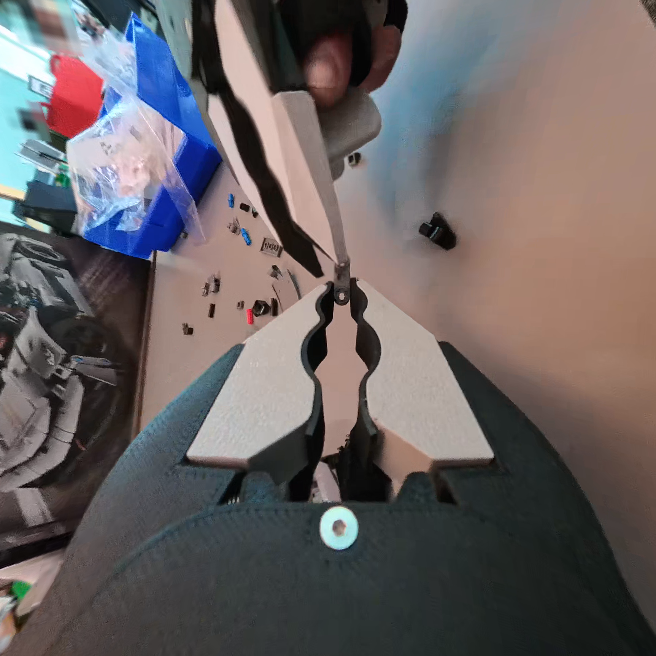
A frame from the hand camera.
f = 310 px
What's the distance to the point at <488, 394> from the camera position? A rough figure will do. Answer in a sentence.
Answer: Along the camera's viewing axis, the point at <488, 394> is 8 centimeters out.
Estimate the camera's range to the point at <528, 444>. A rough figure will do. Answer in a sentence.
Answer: The range from the camera to the point at <528, 444> is 6 centimeters.
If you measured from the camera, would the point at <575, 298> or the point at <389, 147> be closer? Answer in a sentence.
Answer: Between the point at <575, 298> and the point at <389, 147>, the lens is nearest to the point at <575, 298>.
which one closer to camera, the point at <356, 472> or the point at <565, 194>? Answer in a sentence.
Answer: For the point at <356, 472> versus the point at <565, 194>, closer to the camera is the point at <565, 194>.
